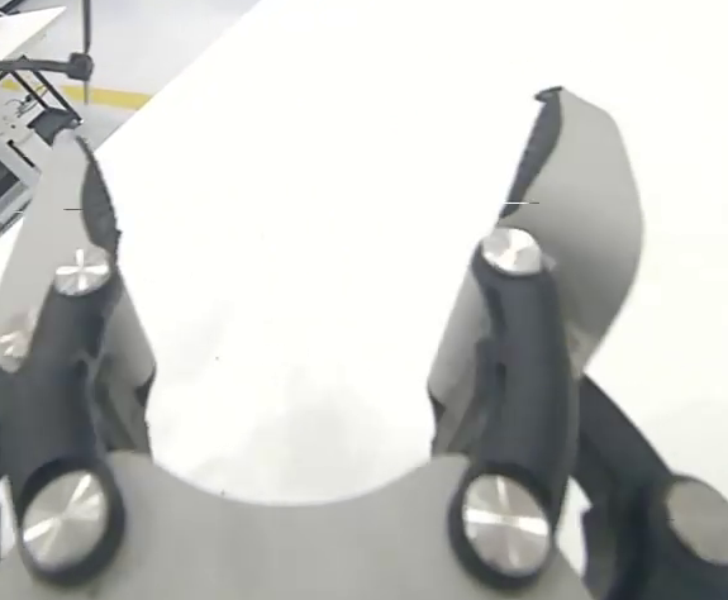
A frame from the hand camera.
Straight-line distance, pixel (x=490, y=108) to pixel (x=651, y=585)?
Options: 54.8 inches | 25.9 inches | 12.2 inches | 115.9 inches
12.2 inches
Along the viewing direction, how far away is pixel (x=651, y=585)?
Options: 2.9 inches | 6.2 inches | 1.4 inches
2.9 inches
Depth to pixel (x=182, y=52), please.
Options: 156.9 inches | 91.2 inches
91.2 inches
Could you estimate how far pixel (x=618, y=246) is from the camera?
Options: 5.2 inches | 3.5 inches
3.5 inches
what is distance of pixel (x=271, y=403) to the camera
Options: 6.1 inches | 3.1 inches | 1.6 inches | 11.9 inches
11.9 inches
